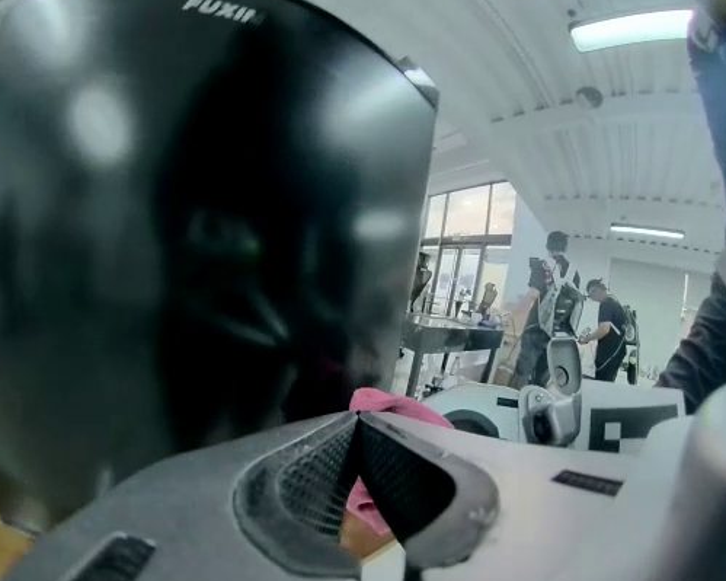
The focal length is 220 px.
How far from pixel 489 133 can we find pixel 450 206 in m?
5.383

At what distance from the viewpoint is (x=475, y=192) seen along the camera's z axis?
20.512 feet

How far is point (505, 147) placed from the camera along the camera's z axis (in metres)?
2.022

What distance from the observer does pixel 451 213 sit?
6.821m

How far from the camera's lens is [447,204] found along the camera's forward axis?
702.2cm

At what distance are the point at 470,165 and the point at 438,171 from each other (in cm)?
103.5

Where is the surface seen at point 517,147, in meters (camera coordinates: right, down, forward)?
(1.779, -1.667, 2.017)

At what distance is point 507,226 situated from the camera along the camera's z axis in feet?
17.521

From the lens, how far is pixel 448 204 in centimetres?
695.9

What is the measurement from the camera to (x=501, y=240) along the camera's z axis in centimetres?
546.9

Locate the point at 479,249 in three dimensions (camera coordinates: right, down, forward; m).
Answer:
(3.377, -1.211, 5.973)

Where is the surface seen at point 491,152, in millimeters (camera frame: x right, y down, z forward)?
(1449, -1580, 2092)

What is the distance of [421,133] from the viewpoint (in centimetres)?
20.9

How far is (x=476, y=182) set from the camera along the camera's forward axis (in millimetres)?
6219
